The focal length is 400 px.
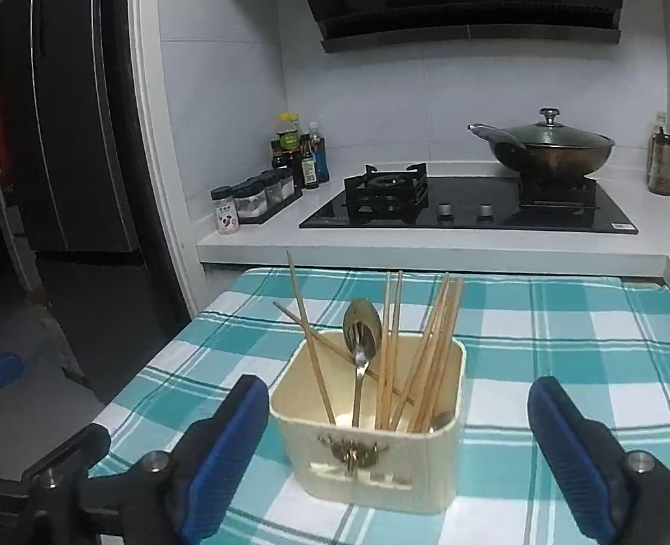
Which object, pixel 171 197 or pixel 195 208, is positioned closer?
pixel 171 197

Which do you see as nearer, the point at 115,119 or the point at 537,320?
the point at 537,320

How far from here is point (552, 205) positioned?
0.80 m

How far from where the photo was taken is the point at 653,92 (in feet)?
2.67

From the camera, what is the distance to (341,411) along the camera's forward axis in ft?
1.37

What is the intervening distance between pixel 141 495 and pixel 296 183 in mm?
1183

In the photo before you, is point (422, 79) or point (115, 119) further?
point (422, 79)

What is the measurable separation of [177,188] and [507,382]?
0.79 metres

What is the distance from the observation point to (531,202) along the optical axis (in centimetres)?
83.3

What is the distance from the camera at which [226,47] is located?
0.95 metres

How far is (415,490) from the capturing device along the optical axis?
0.30m

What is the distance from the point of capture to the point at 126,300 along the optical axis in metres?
1.07

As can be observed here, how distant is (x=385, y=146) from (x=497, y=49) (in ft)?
1.57

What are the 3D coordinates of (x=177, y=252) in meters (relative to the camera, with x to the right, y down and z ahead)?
(-0.376, -0.045, 0.894)

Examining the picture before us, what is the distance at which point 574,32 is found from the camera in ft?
2.62

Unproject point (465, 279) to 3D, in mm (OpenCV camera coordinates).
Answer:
(232, 14, 687)

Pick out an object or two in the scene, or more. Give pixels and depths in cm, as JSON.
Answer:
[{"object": "hob", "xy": [468, 203], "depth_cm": 89.8}, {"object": "lidded wok", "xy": [550, 144], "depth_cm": 70.7}]

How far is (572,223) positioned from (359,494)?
0.68 metres
